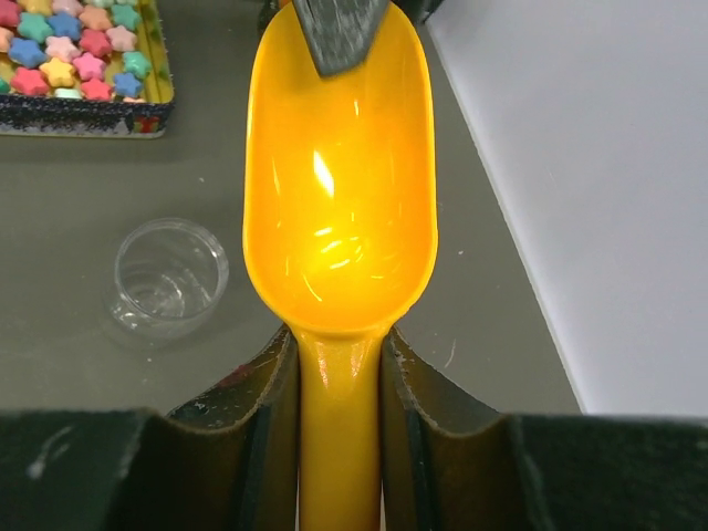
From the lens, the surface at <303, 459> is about 0.111 m away.
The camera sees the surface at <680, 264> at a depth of 0.517 m.
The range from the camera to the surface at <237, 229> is 0.414 m.
